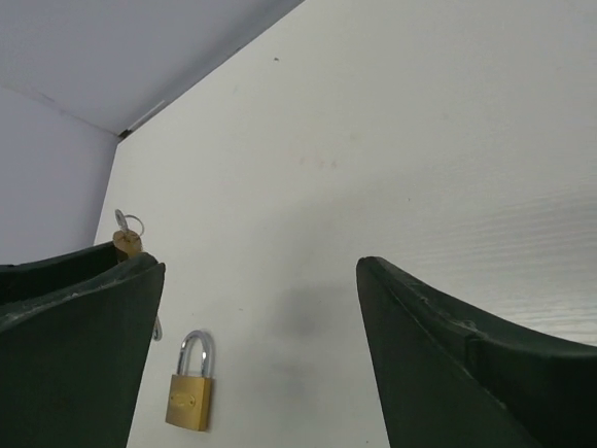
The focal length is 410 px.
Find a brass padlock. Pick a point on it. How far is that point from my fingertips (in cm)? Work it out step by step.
Where the fingertips would meet: pixel (258, 261), depth ≈ 14.9 cm
Brass padlock: pixel (188, 404), depth ≈ 41.8 cm
Ahead = object depth - fingertip depth = 41.8 - 14.9 = 26.9 cm
Right of the fingertips ≈ -7.7 cm
Down from the fingertips ≈ 18.2 cm
Straight-line distance = sqrt(ahead^2 + right^2 + down^2) = sqrt(26.9^2 + (-7.7)^2 + 18.2^2) = 33.4 cm
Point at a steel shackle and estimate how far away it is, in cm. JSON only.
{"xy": [200, 335], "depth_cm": 46.1}
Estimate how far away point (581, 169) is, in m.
0.238
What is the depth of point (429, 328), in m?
0.087
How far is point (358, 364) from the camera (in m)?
0.306
